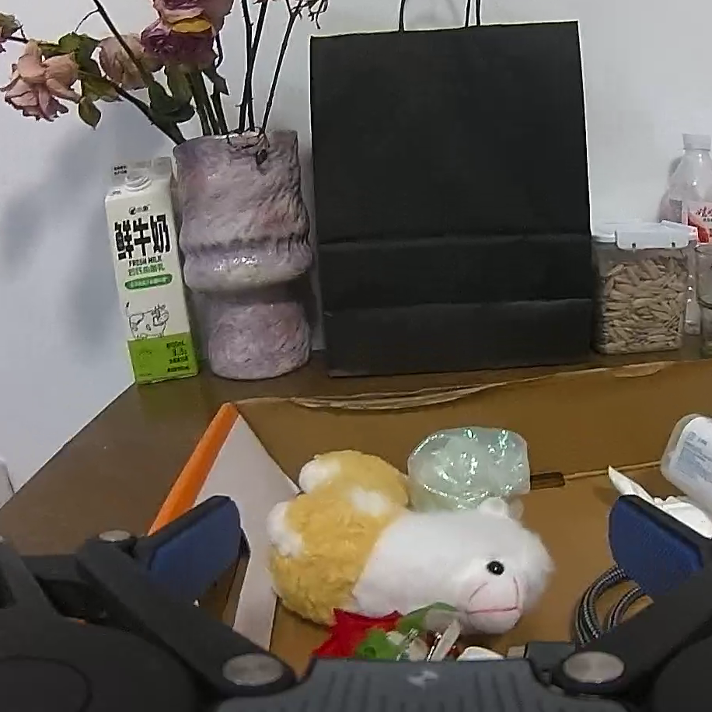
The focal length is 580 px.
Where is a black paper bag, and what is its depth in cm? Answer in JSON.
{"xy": [448, 195], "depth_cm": 51.2}
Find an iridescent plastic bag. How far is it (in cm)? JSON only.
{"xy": [469, 467], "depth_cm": 26.7}
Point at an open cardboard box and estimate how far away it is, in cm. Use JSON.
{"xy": [585, 427], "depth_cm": 33.6}
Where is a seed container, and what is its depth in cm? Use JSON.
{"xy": [640, 287], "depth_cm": 54.0}
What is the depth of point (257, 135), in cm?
48.6
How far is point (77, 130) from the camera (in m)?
0.58
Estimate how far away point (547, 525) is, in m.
0.30
